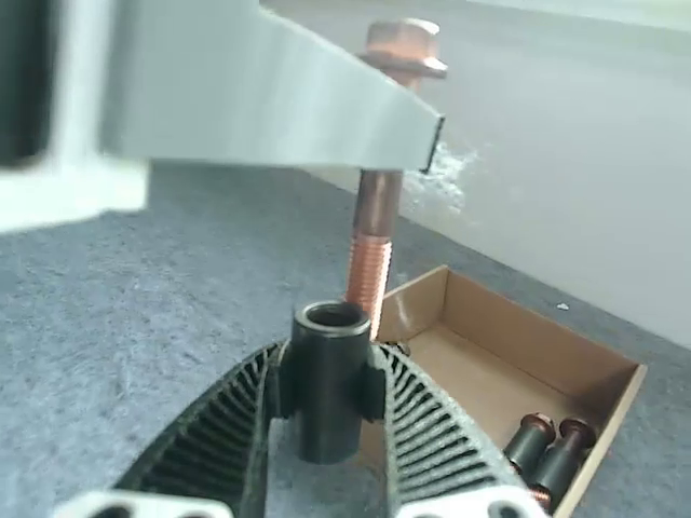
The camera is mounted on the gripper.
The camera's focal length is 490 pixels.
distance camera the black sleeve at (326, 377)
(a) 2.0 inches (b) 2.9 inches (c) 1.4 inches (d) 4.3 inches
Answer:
d
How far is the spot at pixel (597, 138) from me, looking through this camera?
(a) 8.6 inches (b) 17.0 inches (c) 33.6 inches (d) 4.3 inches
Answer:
b
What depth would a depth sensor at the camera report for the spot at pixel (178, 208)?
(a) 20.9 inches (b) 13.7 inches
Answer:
a
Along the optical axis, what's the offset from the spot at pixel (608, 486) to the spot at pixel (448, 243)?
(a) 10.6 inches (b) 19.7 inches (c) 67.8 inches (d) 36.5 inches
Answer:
a
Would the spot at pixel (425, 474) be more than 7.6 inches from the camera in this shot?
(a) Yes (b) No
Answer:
b
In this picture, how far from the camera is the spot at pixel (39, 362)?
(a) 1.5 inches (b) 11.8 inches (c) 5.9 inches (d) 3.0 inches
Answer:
b
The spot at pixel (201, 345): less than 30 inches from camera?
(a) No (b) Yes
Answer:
b
